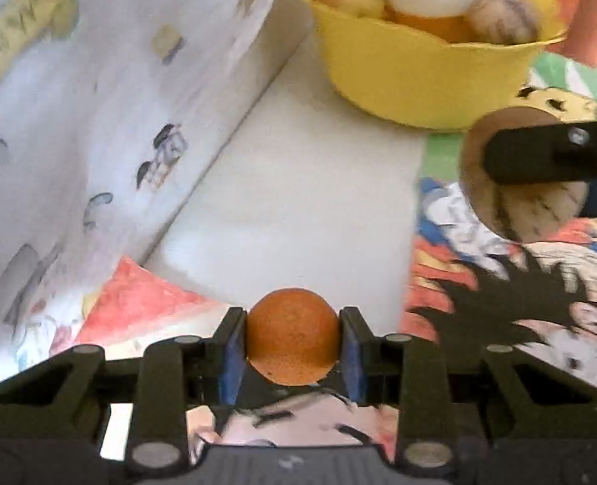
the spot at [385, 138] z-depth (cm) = 33
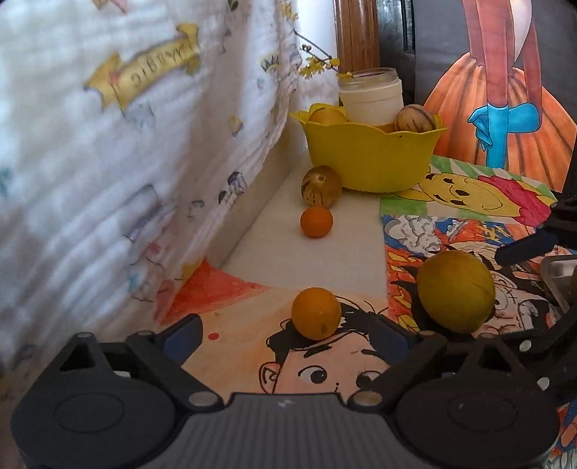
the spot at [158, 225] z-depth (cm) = 11
